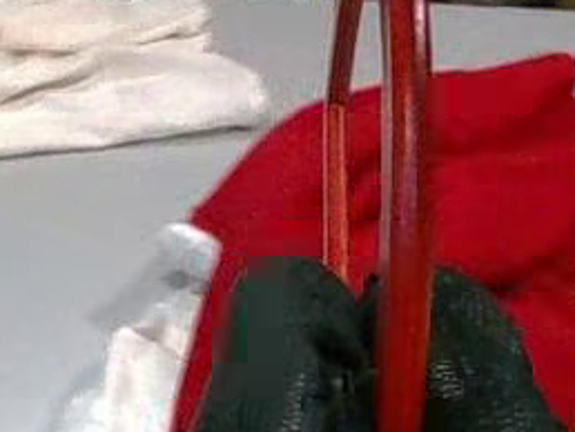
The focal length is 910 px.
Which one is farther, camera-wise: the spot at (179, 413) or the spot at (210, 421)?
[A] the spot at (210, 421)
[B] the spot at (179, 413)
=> [B] the spot at (179, 413)
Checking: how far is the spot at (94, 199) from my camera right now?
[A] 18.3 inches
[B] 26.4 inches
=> [A] 18.3 inches
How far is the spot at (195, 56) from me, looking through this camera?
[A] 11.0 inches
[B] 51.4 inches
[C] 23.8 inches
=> [C] 23.8 inches
